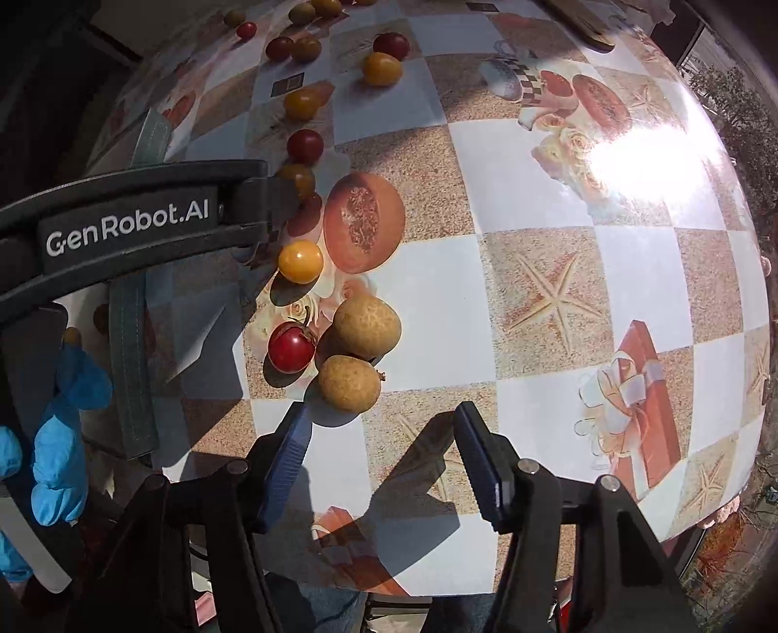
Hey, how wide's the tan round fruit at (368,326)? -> 0.023m
